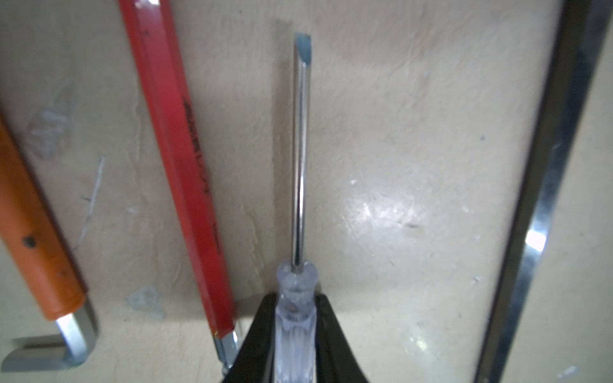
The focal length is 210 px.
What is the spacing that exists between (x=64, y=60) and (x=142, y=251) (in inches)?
2.48

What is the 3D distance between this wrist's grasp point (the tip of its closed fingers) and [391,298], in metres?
0.045

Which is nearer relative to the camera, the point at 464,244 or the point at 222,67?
the point at 222,67

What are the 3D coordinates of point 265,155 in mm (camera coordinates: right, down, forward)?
(-10, -10, 74)

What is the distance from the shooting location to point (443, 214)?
0.276ft

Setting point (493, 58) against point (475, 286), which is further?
point (475, 286)

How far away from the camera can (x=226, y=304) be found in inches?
3.28

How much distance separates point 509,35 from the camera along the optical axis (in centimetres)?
6.5

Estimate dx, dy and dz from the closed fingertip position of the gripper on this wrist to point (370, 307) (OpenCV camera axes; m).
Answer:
(0.036, 0.002, 0.004)

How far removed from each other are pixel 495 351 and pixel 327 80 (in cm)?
14.2

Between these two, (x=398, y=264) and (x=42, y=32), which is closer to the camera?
(x=42, y=32)

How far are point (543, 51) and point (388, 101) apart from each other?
0.049 m

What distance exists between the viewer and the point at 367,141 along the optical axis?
0.074 meters

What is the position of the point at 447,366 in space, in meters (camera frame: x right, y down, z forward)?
(0.082, 0.090, 0.114)

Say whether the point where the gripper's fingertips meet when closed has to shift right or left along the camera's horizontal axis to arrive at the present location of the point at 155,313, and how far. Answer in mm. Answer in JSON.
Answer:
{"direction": "left", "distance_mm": 61}

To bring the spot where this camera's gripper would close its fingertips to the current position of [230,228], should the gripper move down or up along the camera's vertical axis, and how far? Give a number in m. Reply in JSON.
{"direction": "up", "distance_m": 0.036}

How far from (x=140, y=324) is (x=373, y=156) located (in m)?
0.121

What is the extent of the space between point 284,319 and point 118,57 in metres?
0.094

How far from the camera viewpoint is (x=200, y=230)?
72 mm

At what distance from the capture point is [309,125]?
71 mm

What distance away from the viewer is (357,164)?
0.076 m

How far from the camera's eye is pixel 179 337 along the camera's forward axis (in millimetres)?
100

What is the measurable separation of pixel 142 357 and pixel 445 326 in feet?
0.484

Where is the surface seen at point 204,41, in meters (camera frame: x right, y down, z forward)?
(-0.026, -0.039, 0.062)

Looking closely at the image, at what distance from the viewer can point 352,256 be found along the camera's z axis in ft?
0.291
